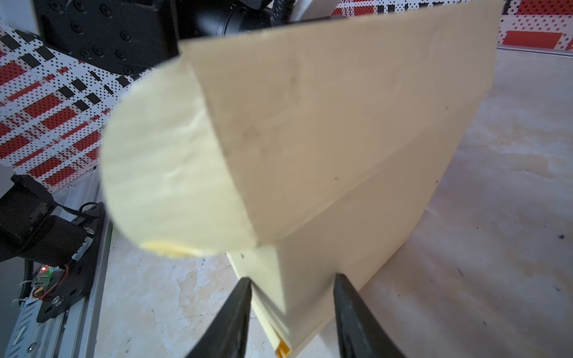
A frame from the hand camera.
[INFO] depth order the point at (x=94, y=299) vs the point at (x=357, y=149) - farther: The point at (x=94, y=299)
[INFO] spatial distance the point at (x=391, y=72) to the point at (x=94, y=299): 43 centimeters
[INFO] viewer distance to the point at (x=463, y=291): 17 centimeters
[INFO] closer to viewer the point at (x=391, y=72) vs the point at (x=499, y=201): The point at (x=391, y=72)
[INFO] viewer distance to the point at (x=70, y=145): 52 centimeters
